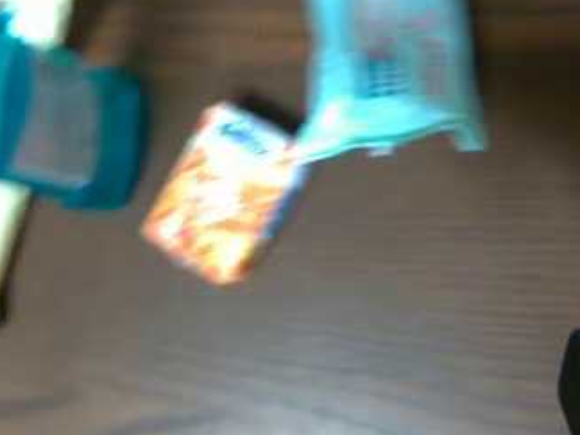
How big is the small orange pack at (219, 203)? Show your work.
Real size ≈ 7.9 cm
Endpoints: (184, 264), (268, 122)
Size in pixels = √((268 − 184)² + (264 − 122)²) = 165 px
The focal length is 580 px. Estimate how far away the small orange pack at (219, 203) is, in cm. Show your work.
Distance from the camera = focal length × real size ÷ size in pixels = 580 × 7.9 ÷ 165 = 27.8 cm
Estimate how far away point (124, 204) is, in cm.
32.3
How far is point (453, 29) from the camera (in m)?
0.252
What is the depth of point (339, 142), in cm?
25.5
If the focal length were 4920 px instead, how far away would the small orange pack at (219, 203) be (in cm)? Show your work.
Distance from the camera = focal length × real size ÷ size in pixels = 4920 × 7.9 ÷ 165 = 235.6 cm
